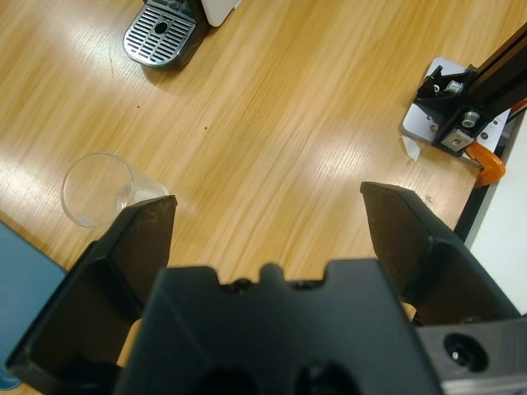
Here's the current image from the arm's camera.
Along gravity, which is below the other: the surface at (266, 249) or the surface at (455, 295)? the surface at (266, 249)
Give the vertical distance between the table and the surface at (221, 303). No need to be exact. 10 inches
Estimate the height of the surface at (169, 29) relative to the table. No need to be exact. 1 inch
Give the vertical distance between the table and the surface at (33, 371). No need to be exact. 10 inches
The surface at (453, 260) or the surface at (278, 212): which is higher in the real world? the surface at (453, 260)
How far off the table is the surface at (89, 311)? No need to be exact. 9 inches
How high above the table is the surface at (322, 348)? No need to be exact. 10 inches
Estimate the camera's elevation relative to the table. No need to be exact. 12 inches
